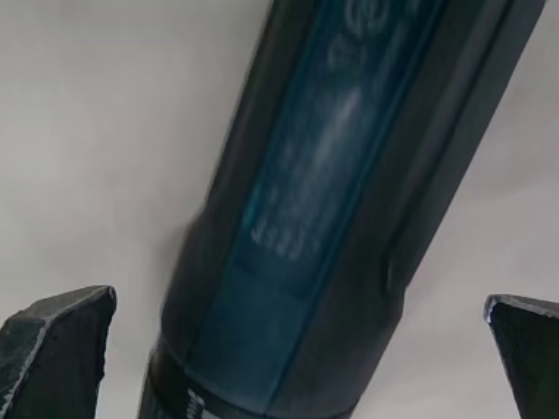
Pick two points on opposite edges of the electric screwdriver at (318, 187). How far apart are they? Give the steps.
Real size ≈ 3.3 cm
Edge pixels: (225, 144), (430, 240)
Size in the image = √((430 − 225)² + (240 − 144)²) = 226 px
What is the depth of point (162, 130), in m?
0.105
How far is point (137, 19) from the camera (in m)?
0.097
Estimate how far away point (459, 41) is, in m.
0.072
